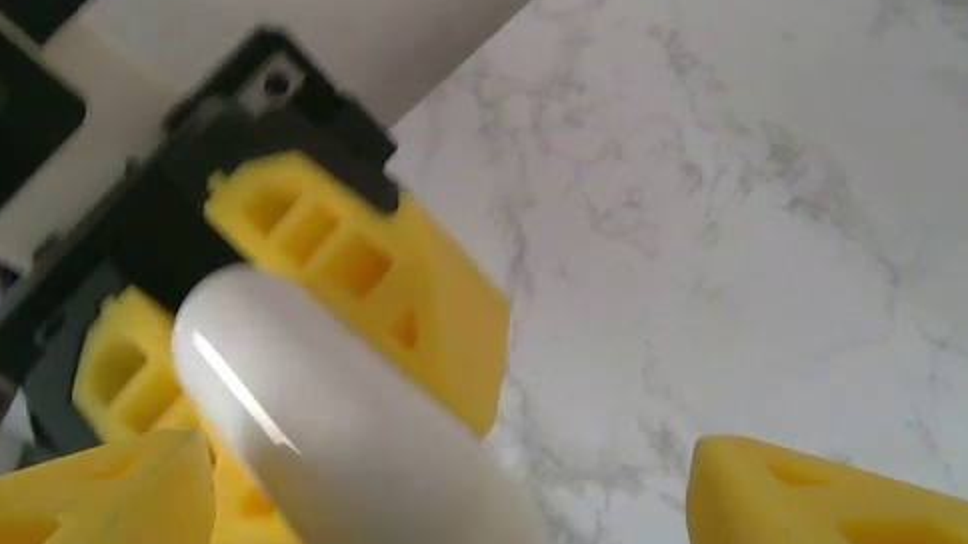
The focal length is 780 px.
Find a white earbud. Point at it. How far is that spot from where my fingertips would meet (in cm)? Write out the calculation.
Where the fingertips would meet: pixel (457, 457), depth: about 9.4 cm
White earbud: pixel (381, 481), depth: about 8.7 cm
Ahead = object depth - fingertip depth = 8.7 - 9.4 = -0.7 cm
Right of the fingertips: about -0.9 cm
Down from the fingertips: about 0.0 cm
Straight-line distance = sqrt(ahead^2 + right^2 + down^2) = sqrt((-0.7)^2 + (-0.9)^2 + 0.0^2) = 1.1 cm
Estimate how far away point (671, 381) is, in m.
0.423
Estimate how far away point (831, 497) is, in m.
0.073
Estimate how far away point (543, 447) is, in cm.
45.1
